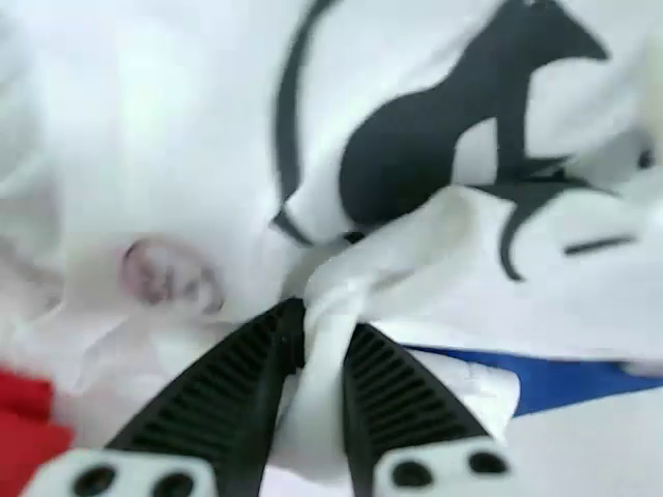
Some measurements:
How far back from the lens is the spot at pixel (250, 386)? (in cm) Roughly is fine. 10
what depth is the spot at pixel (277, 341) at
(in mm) 114
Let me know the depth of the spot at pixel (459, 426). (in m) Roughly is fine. 0.09
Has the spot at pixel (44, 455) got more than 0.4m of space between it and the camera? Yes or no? No.
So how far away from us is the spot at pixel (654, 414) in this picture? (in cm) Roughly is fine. 19
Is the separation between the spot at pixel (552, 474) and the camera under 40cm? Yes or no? Yes.
